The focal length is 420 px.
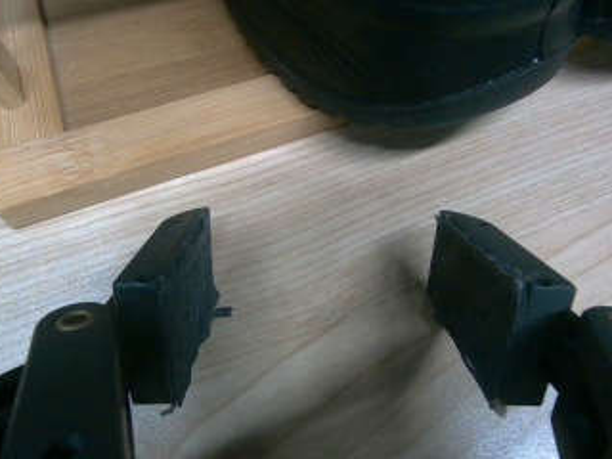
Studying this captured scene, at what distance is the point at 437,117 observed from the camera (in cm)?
10.5

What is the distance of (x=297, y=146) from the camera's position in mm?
130

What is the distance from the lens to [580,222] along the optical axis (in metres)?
0.121

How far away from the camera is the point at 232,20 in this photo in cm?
15.0

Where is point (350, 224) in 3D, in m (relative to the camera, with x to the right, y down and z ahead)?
(0.012, -0.001, 0.117)

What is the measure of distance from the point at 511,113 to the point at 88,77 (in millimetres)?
140

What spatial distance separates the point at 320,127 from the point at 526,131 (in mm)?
67

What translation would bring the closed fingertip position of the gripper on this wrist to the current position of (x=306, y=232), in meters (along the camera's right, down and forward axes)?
(-0.004, -0.007, 0.001)

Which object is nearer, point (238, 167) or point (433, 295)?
point (433, 295)

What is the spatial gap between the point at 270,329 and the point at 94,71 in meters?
0.104

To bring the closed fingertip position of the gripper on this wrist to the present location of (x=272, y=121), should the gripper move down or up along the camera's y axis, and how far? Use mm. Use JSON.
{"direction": "up", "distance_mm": 39}

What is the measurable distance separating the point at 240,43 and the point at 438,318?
11.2 cm

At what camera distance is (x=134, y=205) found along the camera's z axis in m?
0.116

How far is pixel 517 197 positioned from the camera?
12.5 centimetres

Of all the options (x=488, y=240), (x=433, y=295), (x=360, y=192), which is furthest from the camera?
(x=360, y=192)

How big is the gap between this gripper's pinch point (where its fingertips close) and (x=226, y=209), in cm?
3.0

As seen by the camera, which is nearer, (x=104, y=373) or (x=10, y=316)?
(x=104, y=373)

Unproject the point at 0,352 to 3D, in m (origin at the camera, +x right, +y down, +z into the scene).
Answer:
(-0.073, 0.029, 0.095)

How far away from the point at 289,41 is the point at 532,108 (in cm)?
8.6

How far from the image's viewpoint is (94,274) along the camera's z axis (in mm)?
106

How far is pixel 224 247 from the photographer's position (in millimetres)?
111

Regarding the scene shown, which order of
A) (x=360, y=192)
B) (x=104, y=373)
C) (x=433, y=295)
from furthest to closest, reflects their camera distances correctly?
(x=360, y=192) → (x=433, y=295) → (x=104, y=373)

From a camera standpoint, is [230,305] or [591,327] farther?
[230,305]

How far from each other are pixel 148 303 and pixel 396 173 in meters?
0.087

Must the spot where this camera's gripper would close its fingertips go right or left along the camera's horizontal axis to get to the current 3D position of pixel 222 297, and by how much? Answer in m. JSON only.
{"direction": "left", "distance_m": 0.025}

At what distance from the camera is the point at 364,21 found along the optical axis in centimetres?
9.3

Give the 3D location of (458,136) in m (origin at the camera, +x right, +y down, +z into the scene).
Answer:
(0.048, -0.030, 0.135)
